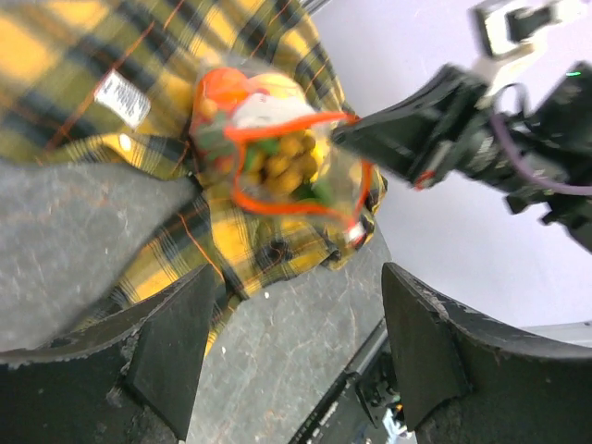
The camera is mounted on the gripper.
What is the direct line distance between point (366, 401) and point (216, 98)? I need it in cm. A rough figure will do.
Approximately 46 centimetres
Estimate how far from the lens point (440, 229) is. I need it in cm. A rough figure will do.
Approximately 81 centimetres
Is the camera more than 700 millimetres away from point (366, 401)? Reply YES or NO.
NO
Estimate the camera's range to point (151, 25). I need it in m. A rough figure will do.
Approximately 0.44 metres
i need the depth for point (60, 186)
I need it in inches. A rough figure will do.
Approximately 11 inches
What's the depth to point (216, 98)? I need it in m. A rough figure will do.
Approximately 0.37 metres
